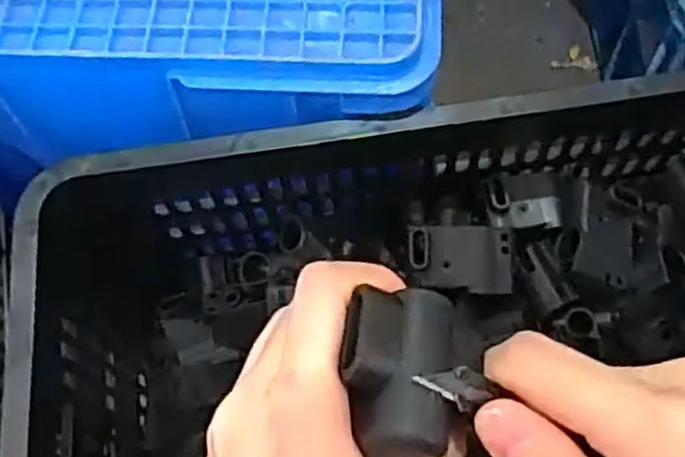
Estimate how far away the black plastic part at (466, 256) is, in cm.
52.4
